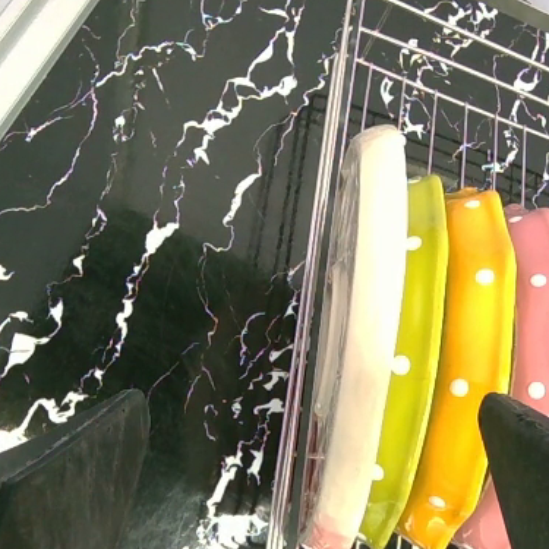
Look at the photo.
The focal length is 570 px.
Query: gripper needs to line up with the orange plate at pixel (480, 267). which way should it move sideways, left or right? Answer in JSON.
Result: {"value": "right"}
Query: Is your hand currently to the left of the lime-green plate at pixel (426, 267)? Answer in JSON.
Result: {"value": true}
